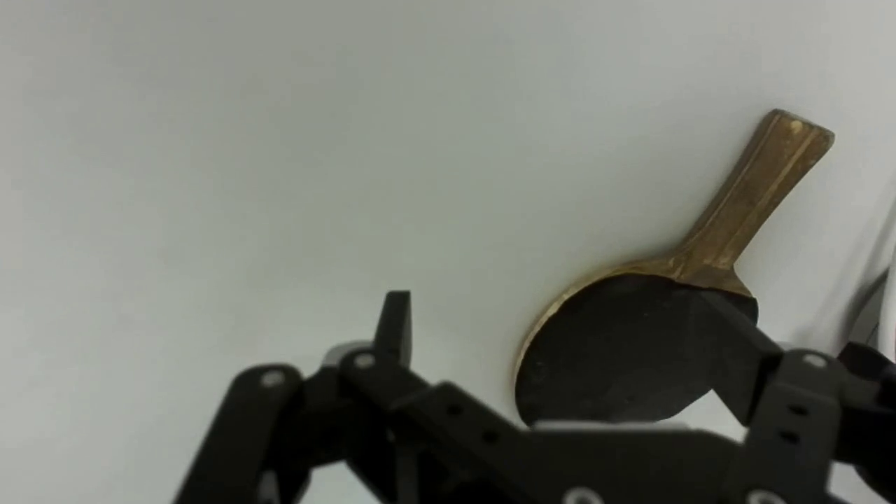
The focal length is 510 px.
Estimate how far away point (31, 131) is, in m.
0.203
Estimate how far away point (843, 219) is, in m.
0.301
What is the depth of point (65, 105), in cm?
19.9
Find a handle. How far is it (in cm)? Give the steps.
Pixel: (792, 142)
Edge pixels: (678, 280), (806, 121)
Span in the image = √((806 − 678)² + (280 − 121)²) = 204 px
Physical span ≈ 9.9 cm
Distance = focal length × physical span / span in the image = 510 × 9.9 / 204 = 24.8 cm
